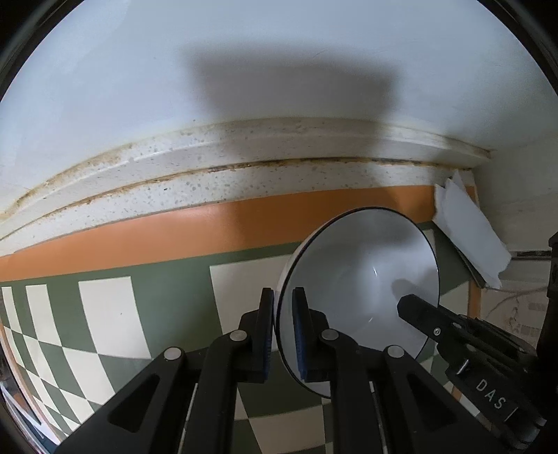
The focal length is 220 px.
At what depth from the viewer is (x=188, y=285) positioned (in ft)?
0.528

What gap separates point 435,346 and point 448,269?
10.5 centimetres

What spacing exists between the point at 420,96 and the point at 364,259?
130 millimetres

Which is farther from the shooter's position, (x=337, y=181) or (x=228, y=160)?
(x=337, y=181)

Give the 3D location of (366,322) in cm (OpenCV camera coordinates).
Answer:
(6.2, 6.4, 14.1)

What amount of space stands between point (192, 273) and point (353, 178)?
0.166 m

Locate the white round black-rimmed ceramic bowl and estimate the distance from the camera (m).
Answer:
[363, 279], 0.144 m

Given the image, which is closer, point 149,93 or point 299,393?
point 149,93

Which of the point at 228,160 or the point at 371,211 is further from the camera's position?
the point at 228,160

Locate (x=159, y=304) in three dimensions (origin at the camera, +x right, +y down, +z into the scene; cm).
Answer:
(-10.5, 5.8, 15.5)

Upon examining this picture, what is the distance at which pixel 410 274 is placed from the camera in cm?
12.7

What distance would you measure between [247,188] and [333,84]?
0.106 metres

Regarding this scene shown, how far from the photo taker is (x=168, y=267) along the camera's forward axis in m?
0.159

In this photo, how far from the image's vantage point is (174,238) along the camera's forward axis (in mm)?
161

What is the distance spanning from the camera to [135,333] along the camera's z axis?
149 millimetres

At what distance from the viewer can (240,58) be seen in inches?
2.92

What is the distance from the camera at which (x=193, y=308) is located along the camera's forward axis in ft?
0.526

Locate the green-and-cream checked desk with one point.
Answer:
[105, 314]

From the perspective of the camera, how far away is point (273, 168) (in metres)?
0.177
